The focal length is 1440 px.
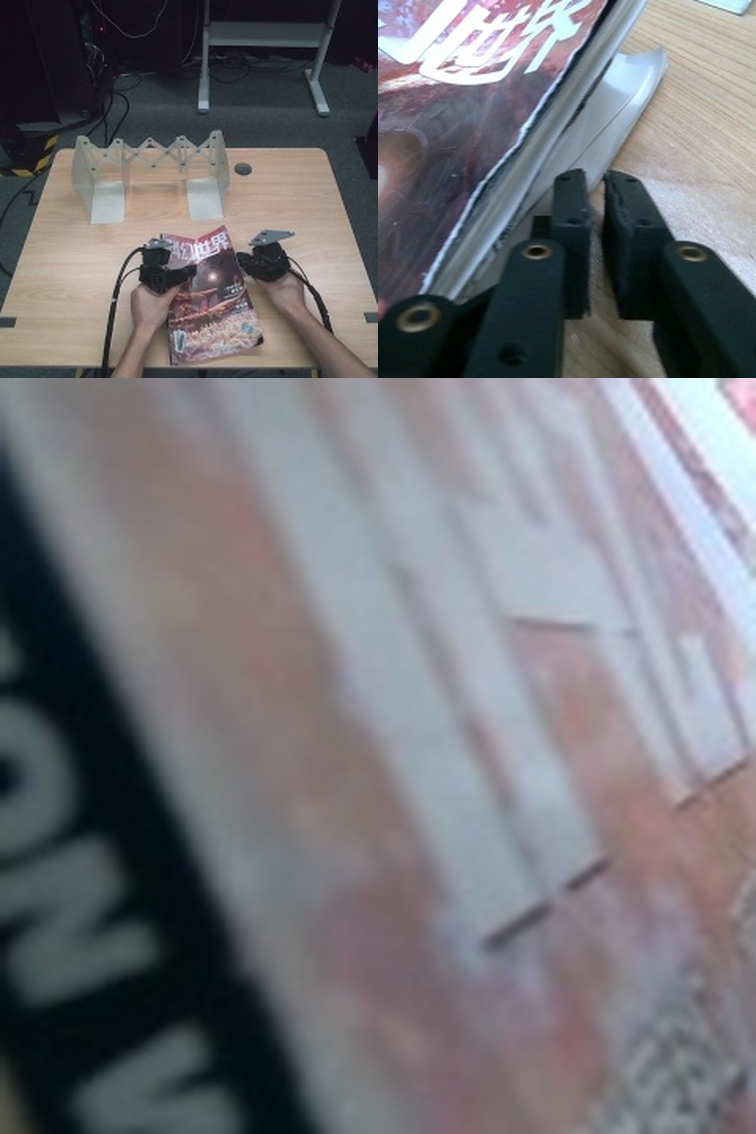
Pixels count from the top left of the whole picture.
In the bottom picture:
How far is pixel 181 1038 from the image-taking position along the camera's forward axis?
35 mm

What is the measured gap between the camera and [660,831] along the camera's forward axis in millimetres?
66

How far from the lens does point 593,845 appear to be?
2.26 inches

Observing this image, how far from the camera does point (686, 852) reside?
6.8 cm

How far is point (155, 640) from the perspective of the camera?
37 mm

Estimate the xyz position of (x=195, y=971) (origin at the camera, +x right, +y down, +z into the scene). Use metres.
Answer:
(-0.004, 0.005, 0.035)

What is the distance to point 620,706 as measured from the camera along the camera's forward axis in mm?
68

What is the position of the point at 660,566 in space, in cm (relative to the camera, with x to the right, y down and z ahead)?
(1.7, -1.2, 8.7)

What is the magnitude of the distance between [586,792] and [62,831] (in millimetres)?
28

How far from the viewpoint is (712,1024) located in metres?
0.06

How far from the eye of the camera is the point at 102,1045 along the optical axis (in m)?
0.04

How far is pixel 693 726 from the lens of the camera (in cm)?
7.8

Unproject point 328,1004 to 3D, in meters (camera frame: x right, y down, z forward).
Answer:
(-0.001, 0.006, 0.037)

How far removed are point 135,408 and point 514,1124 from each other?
2.2 cm
